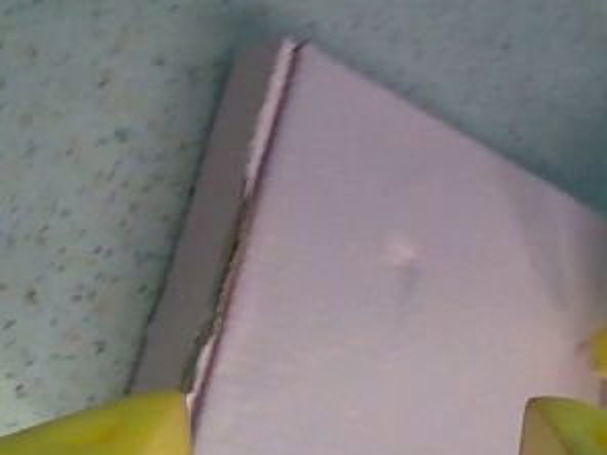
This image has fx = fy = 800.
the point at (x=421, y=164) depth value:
269 mm
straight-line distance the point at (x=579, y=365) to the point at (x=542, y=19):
160 mm
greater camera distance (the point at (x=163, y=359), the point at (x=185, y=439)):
the point at (x=163, y=359)
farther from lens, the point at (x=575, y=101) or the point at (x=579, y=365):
the point at (x=575, y=101)
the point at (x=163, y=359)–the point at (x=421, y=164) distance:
105 mm
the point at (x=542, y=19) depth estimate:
366 mm
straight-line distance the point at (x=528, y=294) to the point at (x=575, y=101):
126 mm
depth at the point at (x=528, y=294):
304 mm
